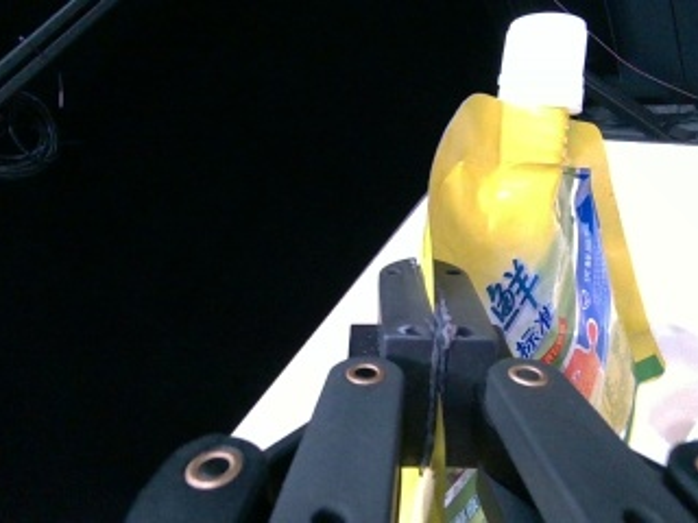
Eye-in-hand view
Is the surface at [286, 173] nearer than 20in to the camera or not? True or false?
False.
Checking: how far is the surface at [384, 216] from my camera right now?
The depth of the surface at [384, 216] is 47.2in.
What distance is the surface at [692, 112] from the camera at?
Relative to the camera, the surface at [692, 112] sits at a depth of 46.7in.
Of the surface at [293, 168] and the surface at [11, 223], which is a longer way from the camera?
Of the surface at [293, 168] and the surface at [11, 223], the one sitting further away is the surface at [293, 168].
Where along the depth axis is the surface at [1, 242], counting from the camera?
Looking through the camera, the surface at [1, 242] is about 31.6in away.
